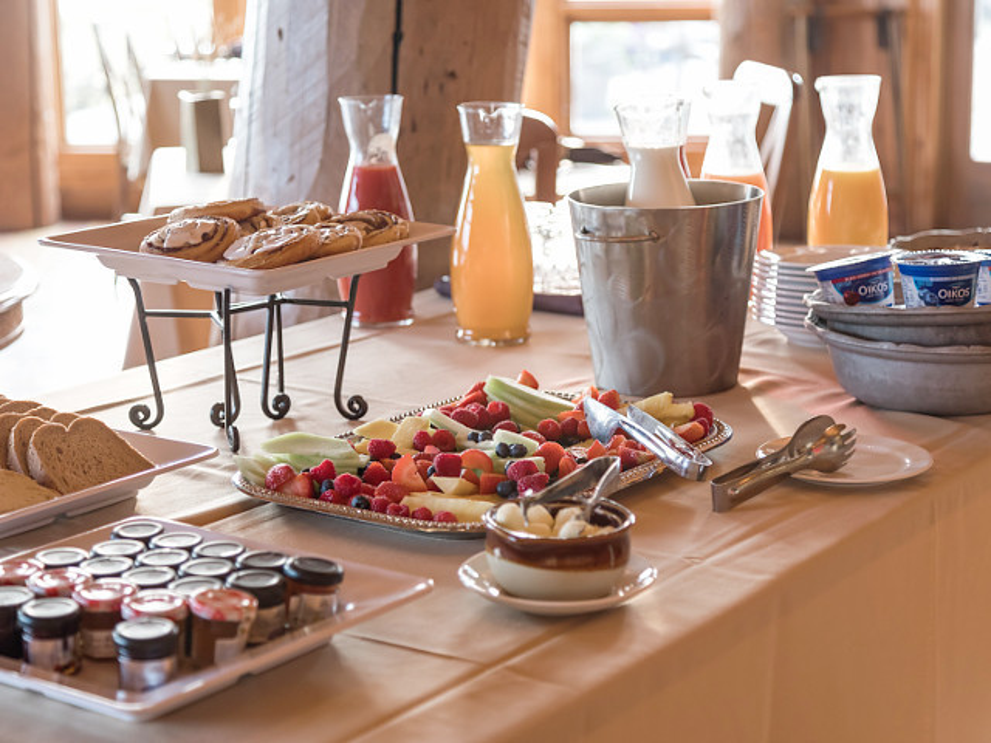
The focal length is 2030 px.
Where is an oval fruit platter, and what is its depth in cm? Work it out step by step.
Pixel: (460, 455)
Edges: (237, 488), (725, 423)
Size in the image = √((725 - 237)² + (488 - 423)²) = 492 px
Physical size ≈ 42.2 cm
Depth = focal length · physical size / size in the image = 2030 · 42.2 / 492 = 174.1 cm
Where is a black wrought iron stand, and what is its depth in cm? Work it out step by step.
Pixel: (229, 369)
Edges: (149, 362), (344, 350)
Size in the image = √((344 - 149)² + (362 - 350)²) = 195 px
Physical size ≈ 18.9 cm
Depth = focal length · physical size / size in the image = 2030 · 18.9 / 195 = 196.8 cm
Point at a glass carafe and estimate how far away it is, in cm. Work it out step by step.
Pixel: (491, 231)
Edges: (491, 101), (494, 342)
Size in the image = √((494 - 491)² + (342 - 101)²) = 241 px
Physical size ≈ 27.3 cm
Depth = focal length · physical size / size in the image = 2030 · 27.3 / 241 = 230.0 cm
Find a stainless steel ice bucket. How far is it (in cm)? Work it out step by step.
Pixel: (666, 287)
Edges: (660, 390), (689, 181)
Size in the image = √((689 - 660)² + (390 - 181)²) = 211 px
Physical size ≈ 21.0 cm
Depth = focal length · physical size / size in the image = 2030 · 21.0 / 211 = 202.0 cm
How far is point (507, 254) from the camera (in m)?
2.296
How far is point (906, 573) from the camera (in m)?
1.724
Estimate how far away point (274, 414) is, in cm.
199.9
